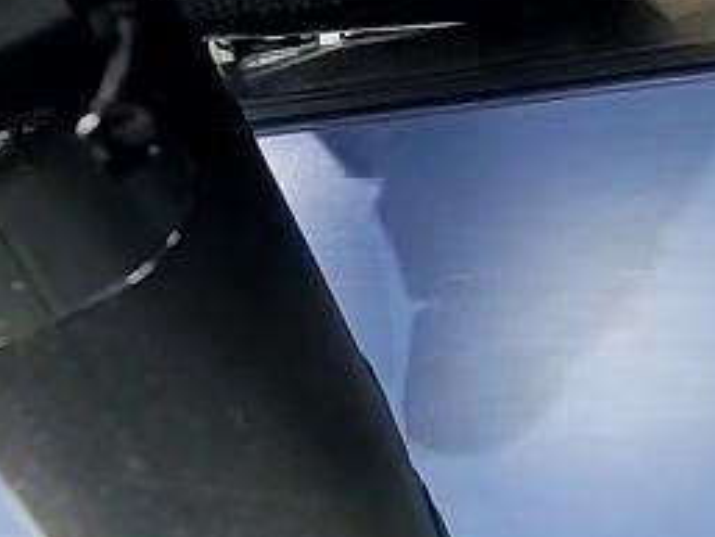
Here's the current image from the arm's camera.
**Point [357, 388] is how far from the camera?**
2.7 inches.

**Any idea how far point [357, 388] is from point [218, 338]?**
0.6 inches.

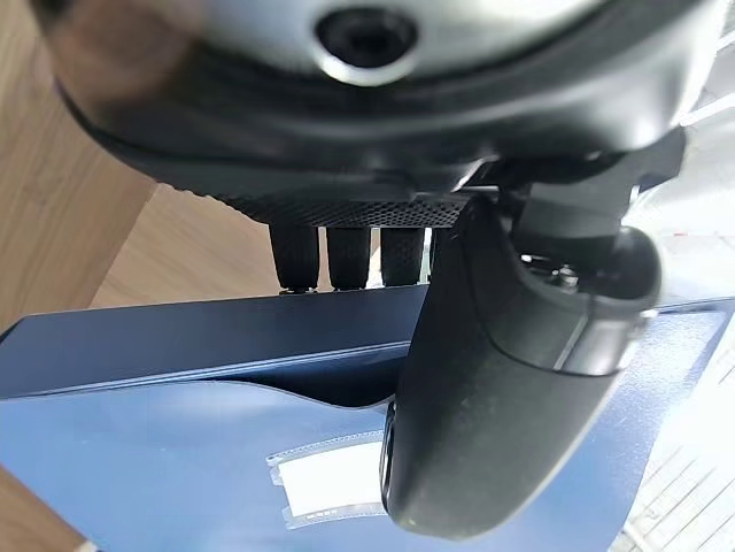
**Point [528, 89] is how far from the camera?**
1.9 inches.

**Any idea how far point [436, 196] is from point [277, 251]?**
2.5 inches.

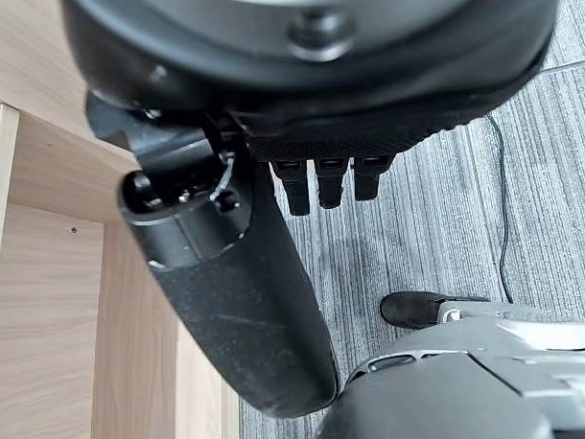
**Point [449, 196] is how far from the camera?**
22.0 inches.

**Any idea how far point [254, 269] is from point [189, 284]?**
0.6 inches.

